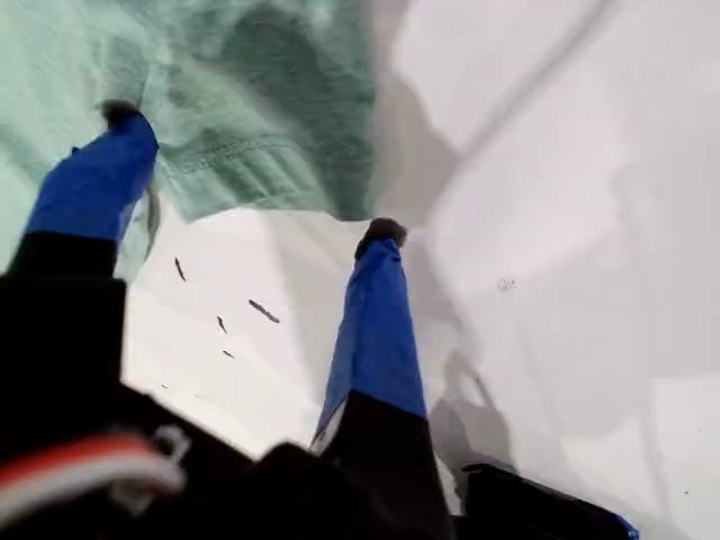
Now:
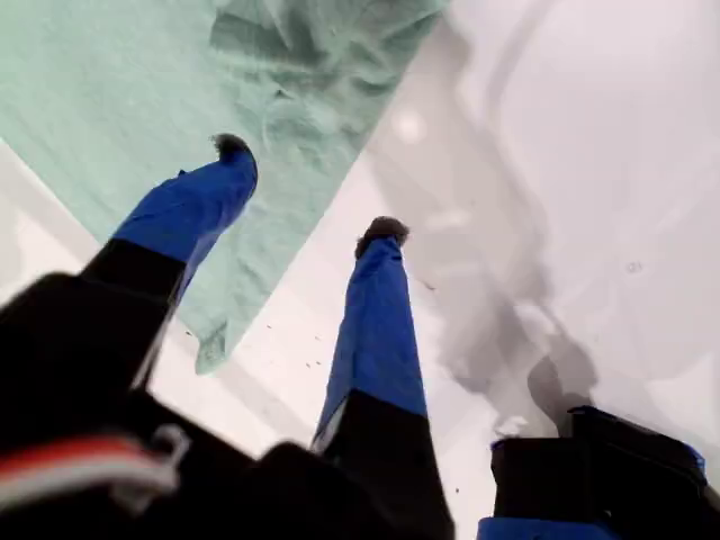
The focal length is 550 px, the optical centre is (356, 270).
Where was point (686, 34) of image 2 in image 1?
out of view
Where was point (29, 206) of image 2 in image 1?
out of view
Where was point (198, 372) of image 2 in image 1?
hidden
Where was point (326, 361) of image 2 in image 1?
hidden
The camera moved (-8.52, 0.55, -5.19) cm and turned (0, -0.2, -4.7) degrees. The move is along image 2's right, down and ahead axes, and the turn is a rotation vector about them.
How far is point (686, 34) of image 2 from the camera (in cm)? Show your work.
Match in image 1: out of view, so can't triangulate
Estimated depth ≈ 18.2 cm
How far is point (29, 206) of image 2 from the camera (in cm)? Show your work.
Match in image 1: out of view, so can't triangulate
Estimated depth ≈ 37.6 cm
